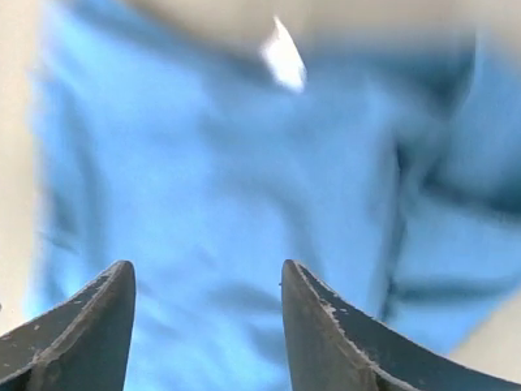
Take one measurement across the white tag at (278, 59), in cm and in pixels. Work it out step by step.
Actual size ~ 1.7 cm
Opposite edges: (268, 66), (297, 49)
Size in the image = sqrt((297 - 268)**2 + (66 - 49)**2) = 34 px
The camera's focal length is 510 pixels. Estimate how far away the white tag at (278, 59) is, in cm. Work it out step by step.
Distance = focal length * actual size / size in the image = 510 * 1.7 / 34 = 25.5 cm
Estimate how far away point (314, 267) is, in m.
0.23
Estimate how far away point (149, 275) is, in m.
0.28
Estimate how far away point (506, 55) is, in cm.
20.4
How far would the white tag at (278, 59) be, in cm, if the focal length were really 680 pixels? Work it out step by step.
Distance = focal length * actual size / size in the image = 680 * 1.7 / 34 = 34.0 cm
